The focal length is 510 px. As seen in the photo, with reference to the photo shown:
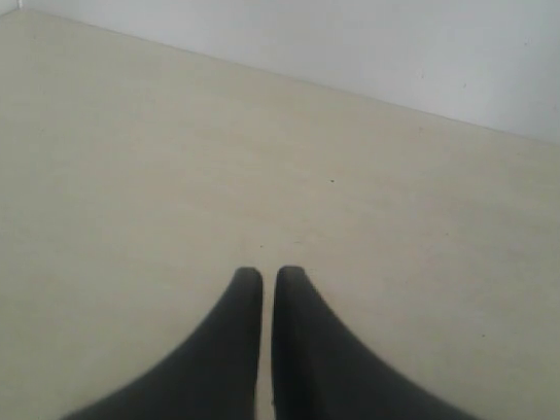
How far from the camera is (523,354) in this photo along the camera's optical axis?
0.363 m

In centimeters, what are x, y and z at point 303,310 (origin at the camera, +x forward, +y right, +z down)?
(9.3, 0.4, 1.8)

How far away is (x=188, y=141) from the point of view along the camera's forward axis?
0.498 m

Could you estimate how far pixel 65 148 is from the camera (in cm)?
44.7

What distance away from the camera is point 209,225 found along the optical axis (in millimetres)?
403

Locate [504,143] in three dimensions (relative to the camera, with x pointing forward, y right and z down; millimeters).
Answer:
(639, 281, -83)

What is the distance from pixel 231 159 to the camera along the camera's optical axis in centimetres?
48.7

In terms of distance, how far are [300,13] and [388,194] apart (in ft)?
0.885

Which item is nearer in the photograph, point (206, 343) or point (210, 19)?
point (206, 343)

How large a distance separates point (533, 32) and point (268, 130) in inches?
13.02

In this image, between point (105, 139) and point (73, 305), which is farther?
point (105, 139)

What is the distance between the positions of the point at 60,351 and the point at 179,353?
0.823 ft

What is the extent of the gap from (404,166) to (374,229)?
5.06 inches

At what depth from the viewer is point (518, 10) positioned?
575 millimetres

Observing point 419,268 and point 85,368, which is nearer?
point 85,368

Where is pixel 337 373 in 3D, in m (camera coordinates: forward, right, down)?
(0.072, 0.008, 0.023)

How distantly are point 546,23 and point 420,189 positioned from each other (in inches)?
10.30

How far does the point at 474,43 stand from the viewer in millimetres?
605

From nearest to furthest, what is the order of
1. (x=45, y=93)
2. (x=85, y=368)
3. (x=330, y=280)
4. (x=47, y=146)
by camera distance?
(x=85, y=368) → (x=330, y=280) → (x=47, y=146) → (x=45, y=93)

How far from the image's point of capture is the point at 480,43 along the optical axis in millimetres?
604

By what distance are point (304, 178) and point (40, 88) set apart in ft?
0.955

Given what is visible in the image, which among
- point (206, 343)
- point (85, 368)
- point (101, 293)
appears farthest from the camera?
point (101, 293)

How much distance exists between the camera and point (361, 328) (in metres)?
0.352
